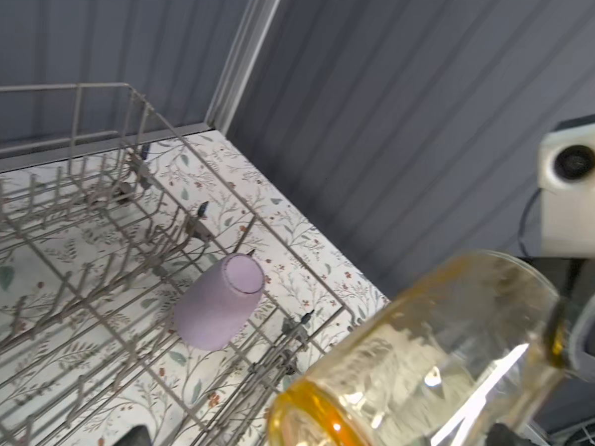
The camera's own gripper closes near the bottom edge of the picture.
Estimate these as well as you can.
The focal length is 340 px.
Q: How far do I shift left or right to line up with the lavender tumbler at pixel column 216, row 306, in inches? Leave out the unit. Count right as positive.
A: -4.1
Q: From the tips of the fingers, how far forward along the approach axis is the lavender tumbler at pixel column 216, row 306, in inches? Leave out the unit.
A: 8.8
